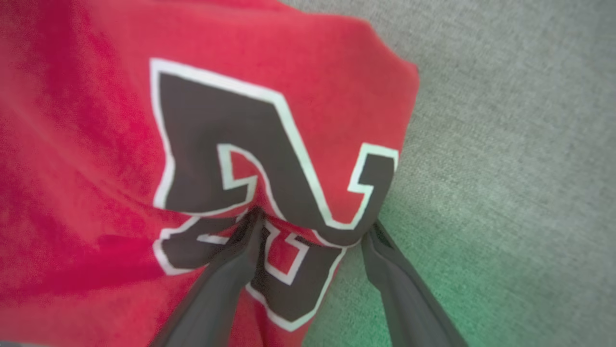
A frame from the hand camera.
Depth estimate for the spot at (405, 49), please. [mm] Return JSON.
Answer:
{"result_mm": 90}
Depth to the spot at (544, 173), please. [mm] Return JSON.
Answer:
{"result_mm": 84}
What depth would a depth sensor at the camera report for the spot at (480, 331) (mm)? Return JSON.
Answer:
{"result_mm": 84}
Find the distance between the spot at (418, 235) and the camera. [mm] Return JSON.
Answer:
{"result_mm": 87}
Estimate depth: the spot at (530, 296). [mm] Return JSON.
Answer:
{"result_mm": 83}
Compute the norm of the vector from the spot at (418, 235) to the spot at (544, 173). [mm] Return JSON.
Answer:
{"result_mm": 52}
